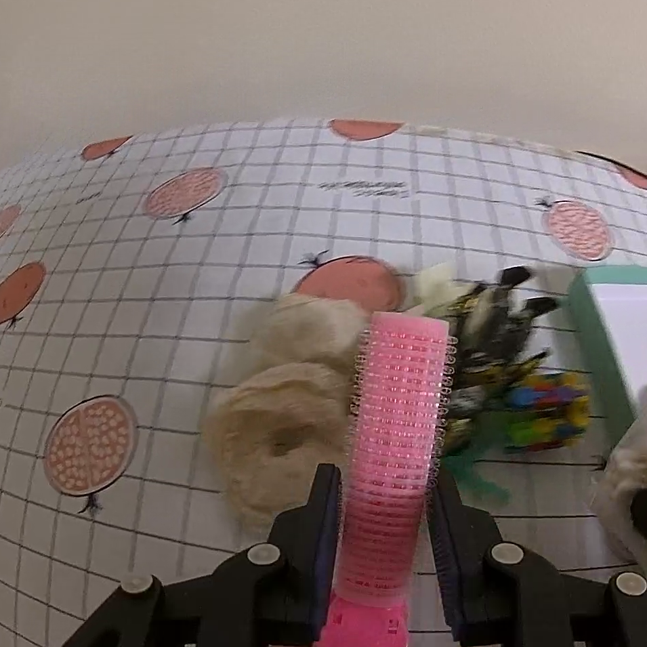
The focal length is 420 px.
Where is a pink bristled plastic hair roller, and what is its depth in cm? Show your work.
Location: (405, 361)
Edges: (342, 487), (426, 499)
Apparent size = sqrt((426 - 342)^2 + (499 - 487)^2) = 85 px
True size: about 2.2 cm
Depth = focal length * true size / apparent size = 420 * 2.2 / 85 = 10.9 cm
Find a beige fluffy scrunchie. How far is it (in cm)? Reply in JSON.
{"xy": [280, 425], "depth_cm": 18.3}
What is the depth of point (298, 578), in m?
0.075
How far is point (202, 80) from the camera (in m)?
0.353
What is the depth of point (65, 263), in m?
0.260
